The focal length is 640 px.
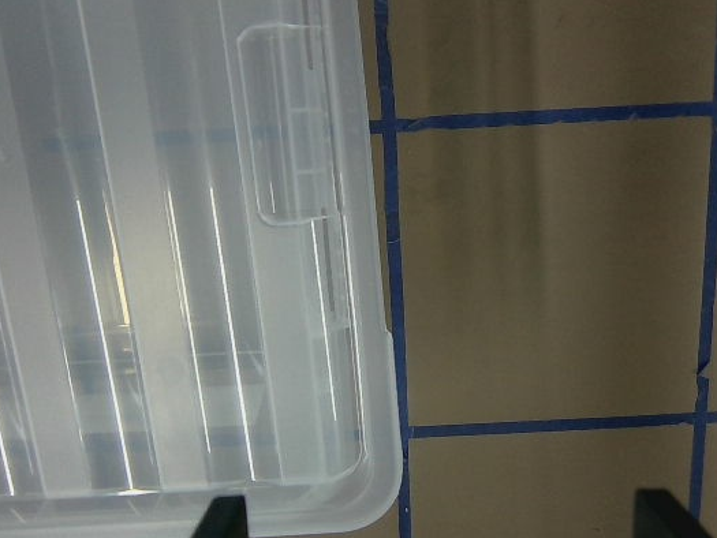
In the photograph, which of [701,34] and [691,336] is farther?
[691,336]

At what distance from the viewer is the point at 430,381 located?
49.8cm

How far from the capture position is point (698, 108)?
446 millimetres

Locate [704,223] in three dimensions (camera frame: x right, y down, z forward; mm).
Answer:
(258, -34, 462)

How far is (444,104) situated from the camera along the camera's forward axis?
45.4 centimetres

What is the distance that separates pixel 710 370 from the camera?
0.485 meters

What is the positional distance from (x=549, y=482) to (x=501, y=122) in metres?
0.292

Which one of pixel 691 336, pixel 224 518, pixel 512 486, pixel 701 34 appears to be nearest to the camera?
pixel 224 518

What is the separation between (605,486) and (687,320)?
0.152 m

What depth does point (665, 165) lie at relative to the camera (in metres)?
0.455

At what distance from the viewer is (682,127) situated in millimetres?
449

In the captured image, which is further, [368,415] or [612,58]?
[612,58]

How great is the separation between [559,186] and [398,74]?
0.142 meters

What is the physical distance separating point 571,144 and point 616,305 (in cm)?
12.8

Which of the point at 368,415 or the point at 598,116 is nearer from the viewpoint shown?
the point at 368,415

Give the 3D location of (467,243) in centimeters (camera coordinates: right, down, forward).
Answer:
(8.2, -1.9, 47.3)

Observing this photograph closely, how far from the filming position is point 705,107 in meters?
0.445

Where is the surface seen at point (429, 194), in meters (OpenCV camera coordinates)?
(0.052, -0.055, 0.467)

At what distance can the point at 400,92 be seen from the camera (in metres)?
0.453

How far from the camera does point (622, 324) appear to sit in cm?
48.1

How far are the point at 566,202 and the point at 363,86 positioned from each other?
0.763 ft

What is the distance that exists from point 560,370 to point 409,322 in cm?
12.6

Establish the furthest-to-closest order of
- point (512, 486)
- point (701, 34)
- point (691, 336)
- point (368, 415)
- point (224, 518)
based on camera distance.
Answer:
point (512, 486), point (691, 336), point (701, 34), point (368, 415), point (224, 518)
